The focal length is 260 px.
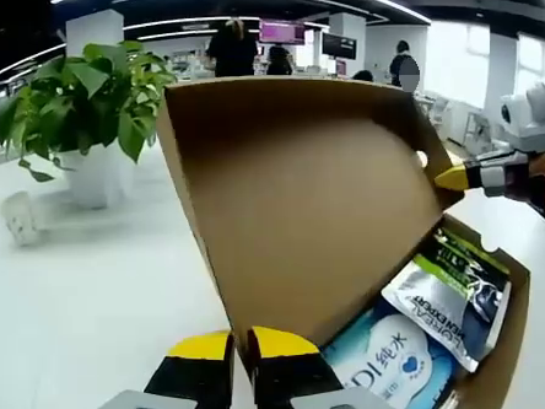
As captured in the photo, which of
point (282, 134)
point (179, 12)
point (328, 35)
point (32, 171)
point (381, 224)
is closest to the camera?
point (282, 134)

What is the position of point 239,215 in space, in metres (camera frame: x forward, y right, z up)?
(0.153, -0.019, -0.007)

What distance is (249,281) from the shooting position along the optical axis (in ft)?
0.46

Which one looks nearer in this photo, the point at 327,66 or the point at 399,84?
the point at 399,84

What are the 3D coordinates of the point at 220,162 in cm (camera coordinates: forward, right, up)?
(15.9, -3.2, 2.6)

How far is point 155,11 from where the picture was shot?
4.12m

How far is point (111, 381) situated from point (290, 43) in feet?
11.91

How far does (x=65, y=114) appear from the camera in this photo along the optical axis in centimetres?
26.3

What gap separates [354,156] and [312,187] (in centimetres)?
6.4

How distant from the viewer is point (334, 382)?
67 mm

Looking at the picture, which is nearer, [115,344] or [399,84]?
[115,344]

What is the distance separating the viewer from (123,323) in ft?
0.74

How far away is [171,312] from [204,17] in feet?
21.86

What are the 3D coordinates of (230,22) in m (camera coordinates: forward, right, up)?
(2.200, -0.381, 1.899)

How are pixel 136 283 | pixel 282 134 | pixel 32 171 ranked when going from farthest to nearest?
1. pixel 32 171
2. pixel 136 283
3. pixel 282 134

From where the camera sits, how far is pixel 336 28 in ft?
18.14

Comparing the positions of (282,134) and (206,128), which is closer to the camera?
(206,128)

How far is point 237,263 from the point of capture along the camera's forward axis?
141 millimetres

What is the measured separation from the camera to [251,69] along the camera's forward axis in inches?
97.28

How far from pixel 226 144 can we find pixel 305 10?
696.2 centimetres

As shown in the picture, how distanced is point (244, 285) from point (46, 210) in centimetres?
53.1

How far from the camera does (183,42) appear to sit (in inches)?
206.31

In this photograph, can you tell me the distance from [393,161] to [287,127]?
0.14 m
